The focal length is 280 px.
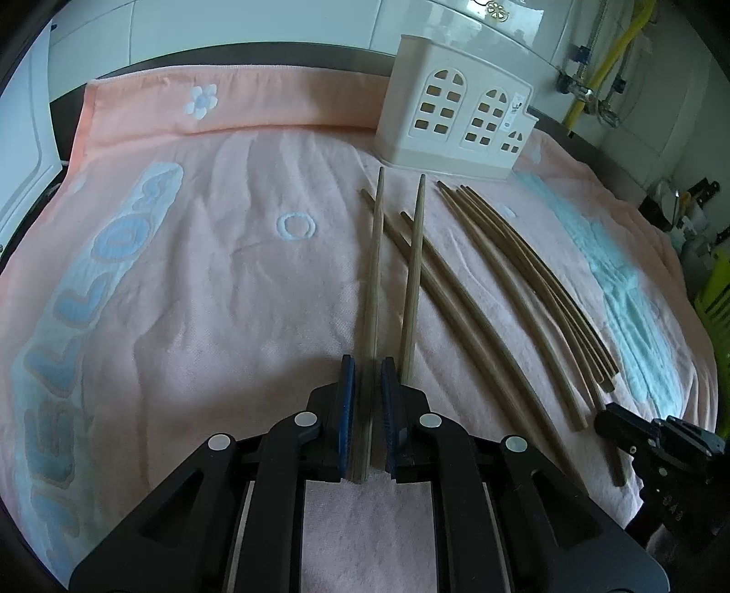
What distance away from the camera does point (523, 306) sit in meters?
0.175

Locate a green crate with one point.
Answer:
(716, 297)

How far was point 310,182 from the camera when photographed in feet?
0.712

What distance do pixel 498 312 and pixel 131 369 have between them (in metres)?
0.214

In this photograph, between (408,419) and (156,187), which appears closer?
(408,419)

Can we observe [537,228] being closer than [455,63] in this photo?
No

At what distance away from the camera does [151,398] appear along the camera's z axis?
0.300 feet

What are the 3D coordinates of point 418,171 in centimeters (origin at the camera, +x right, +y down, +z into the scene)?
(5.4, -13.1, 27.5)

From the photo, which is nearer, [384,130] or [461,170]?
[384,130]

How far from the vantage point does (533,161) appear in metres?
0.435

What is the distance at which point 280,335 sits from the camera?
0.421ft

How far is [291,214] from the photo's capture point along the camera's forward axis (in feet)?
0.607

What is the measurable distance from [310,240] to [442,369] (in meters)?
0.110

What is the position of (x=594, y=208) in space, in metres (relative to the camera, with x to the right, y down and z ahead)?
(0.448, -0.171, 0.401)

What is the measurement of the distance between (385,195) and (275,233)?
0.337ft

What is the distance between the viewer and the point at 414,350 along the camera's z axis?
13.7 centimetres

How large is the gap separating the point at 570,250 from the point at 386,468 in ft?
1.002

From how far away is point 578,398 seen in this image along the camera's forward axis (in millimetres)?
137
